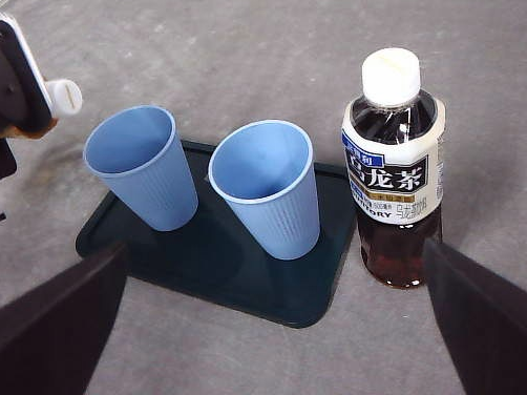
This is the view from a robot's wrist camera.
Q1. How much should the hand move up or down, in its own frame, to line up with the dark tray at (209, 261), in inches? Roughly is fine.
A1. down 7 inches

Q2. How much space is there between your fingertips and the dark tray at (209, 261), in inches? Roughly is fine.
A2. approx. 13 inches

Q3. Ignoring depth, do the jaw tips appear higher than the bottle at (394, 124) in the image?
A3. no

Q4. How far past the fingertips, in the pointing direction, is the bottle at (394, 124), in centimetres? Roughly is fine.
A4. approx. 14 centimetres

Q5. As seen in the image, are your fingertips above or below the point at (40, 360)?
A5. above

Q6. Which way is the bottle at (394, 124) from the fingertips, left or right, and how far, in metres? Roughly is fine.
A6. right 0.07 metres

